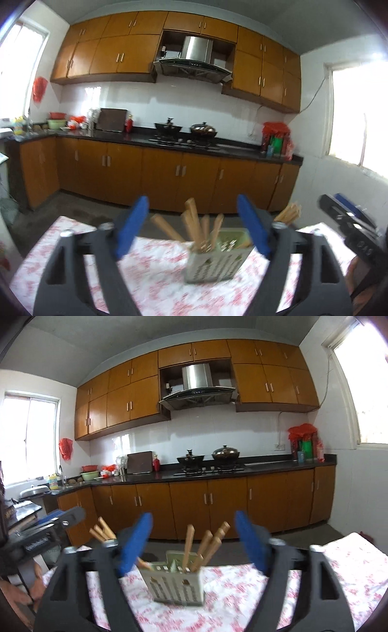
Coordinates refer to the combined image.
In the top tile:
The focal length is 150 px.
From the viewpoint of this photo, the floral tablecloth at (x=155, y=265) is 0.30 metres away.
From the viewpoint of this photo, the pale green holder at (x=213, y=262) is 0.24 metres away.
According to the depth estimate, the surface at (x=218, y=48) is 1.54 metres from the camera.
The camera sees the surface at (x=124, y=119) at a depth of 1.67 metres.
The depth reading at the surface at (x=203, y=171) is 1.42 metres.
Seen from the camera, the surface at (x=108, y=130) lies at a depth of 1.64 metres.
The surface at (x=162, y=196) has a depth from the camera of 1.43 metres.
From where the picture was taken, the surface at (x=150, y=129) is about 1.78 metres away.
